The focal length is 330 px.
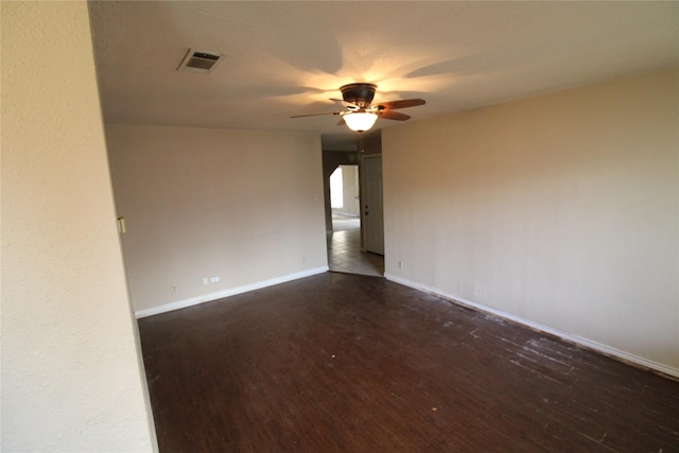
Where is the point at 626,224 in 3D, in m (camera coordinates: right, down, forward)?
(2.42, -0.02, 2.76)

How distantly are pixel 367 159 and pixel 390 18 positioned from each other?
5.08 metres

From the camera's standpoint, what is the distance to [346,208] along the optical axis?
13570 mm

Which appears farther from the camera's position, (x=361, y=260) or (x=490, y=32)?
(x=361, y=260)

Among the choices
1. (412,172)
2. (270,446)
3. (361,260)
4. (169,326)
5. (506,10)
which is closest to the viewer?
(506,10)

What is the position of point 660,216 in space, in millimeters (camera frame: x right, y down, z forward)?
(2539, -76, 2588)

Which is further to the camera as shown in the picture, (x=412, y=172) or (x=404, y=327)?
(x=412, y=172)

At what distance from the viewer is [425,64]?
2.12 meters

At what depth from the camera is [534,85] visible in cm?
279

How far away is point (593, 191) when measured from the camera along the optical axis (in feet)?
9.58

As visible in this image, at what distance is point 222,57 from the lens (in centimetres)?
190

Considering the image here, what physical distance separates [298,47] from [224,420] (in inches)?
98.8

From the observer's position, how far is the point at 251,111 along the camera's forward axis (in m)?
3.41

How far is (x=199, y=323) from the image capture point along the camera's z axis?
12.8ft

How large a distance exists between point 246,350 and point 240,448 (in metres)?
1.22

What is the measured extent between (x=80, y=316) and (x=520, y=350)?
340 cm

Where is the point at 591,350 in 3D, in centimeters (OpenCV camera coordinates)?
(234, 115, 304)

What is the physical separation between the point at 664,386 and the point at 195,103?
4490mm

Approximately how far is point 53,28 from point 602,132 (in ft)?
11.8

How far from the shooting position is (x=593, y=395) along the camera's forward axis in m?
2.46

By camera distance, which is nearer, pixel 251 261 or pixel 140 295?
pixel 140 295

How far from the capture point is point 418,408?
239 centimetres

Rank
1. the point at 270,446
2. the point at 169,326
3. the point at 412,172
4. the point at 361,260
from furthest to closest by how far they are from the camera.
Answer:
the point at 361,260 > the point at 412,172 > the point at 169,326 > the point at 270,446
